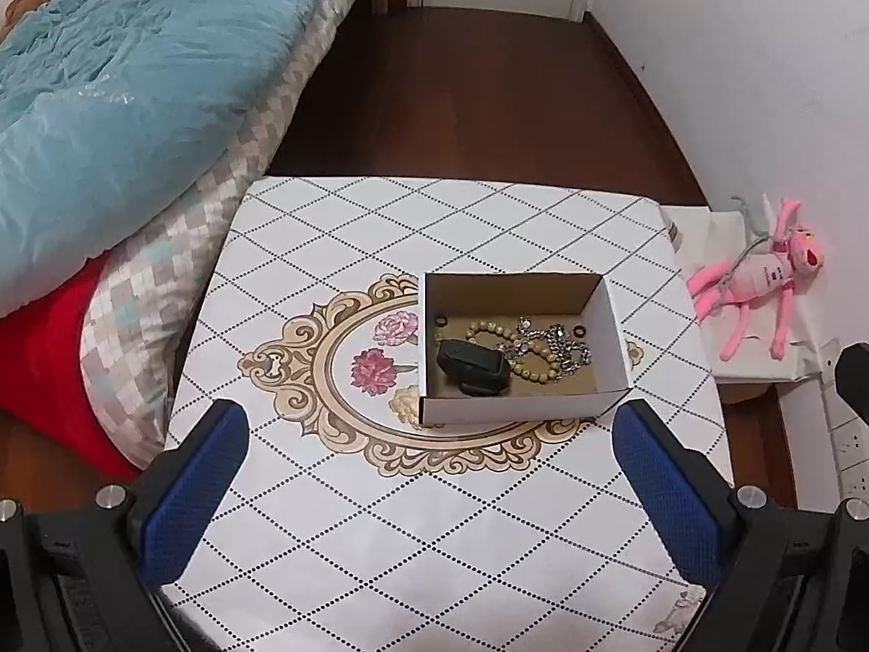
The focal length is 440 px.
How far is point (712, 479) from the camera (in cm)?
7.0
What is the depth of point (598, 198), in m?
0.56
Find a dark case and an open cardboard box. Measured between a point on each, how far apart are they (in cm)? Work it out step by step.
Dark case: at (471, 364), depth ≈ 36.4 cm
Open cardboard box: at (519, 411), depth ≈ 35.8 cm
Gap in the image plane ≈ 5.8 cm
Depth gap = 36.4 - 35.8 = 0.6 cm
Total distance = sqrt(gap in the image plane^2 + depth gap^2) = sqrt(5.8^2 + 0.6^2) = 5.8 cm
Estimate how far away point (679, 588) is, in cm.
28.0
